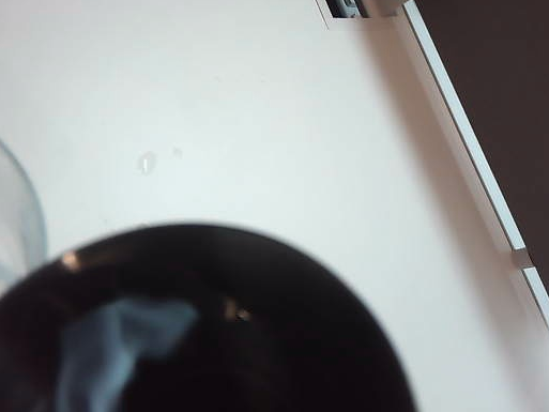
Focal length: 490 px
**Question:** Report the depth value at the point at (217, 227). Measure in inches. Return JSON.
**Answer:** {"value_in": 14}

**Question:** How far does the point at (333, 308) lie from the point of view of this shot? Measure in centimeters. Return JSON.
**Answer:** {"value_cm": 39}

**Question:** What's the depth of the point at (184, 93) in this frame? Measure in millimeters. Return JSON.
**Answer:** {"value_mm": 369}

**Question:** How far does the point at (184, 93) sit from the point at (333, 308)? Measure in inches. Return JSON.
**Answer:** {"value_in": 8}

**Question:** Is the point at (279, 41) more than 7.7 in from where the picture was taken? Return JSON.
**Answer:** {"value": true}

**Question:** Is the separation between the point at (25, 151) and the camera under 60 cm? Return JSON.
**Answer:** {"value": true}

